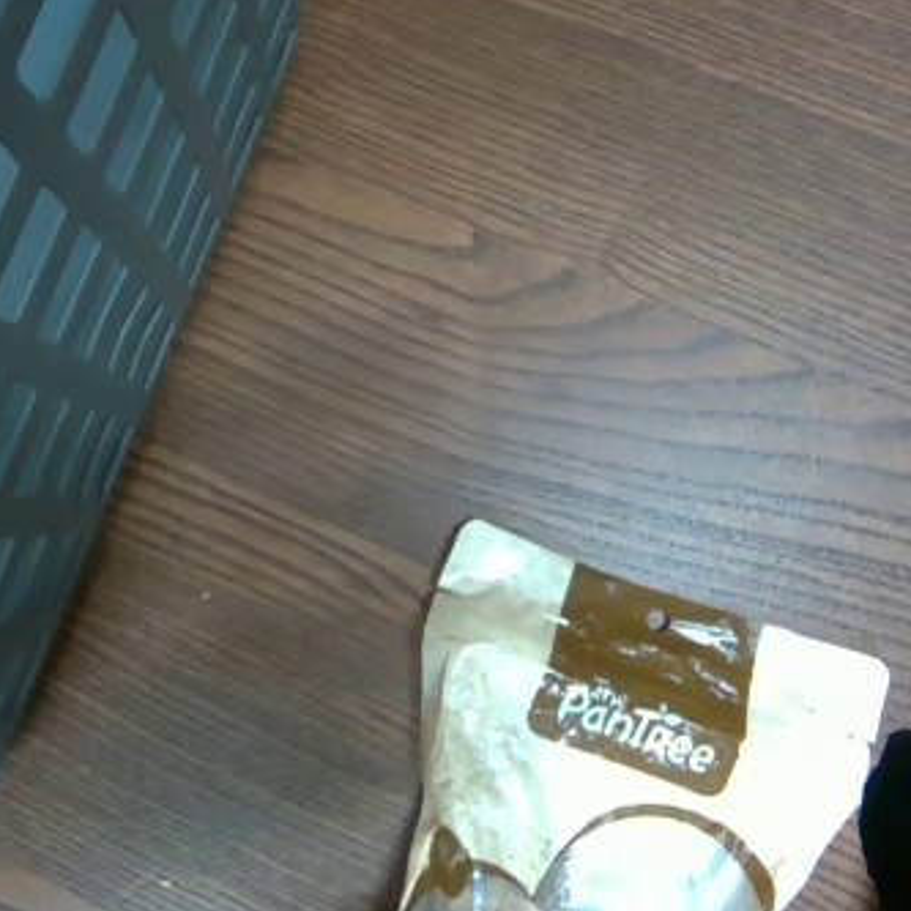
the brown label seen at (644, 693) forward distance from tips along the approach axis (inches) = 6.6
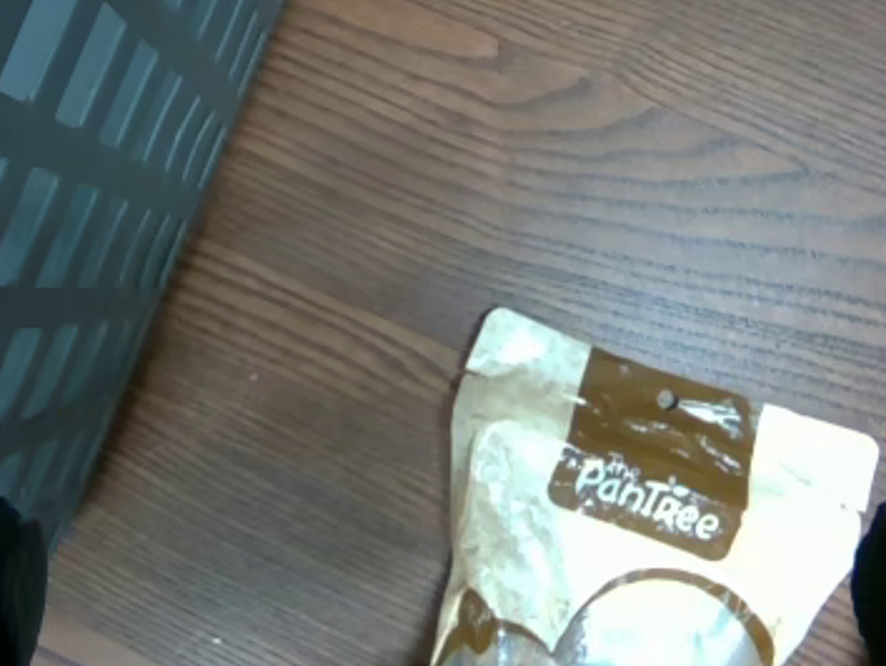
the brown label seen at (654, 469) forward distance from tips along the approach axis (inches) = 6.5
